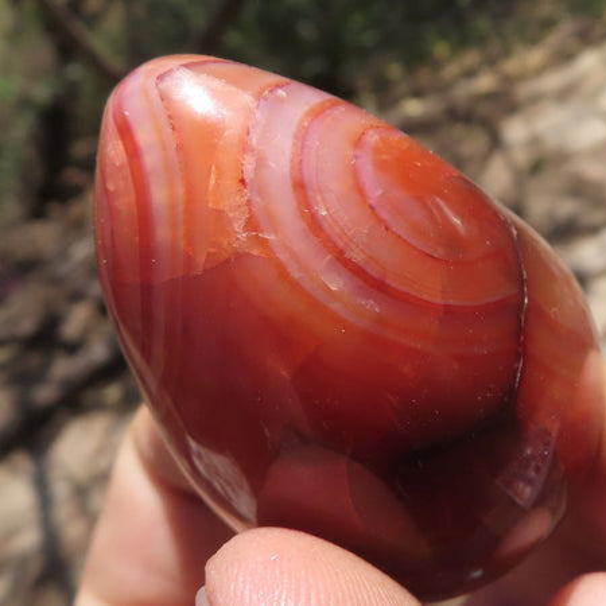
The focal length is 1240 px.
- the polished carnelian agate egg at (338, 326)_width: 32 mm.
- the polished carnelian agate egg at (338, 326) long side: 48 mm.
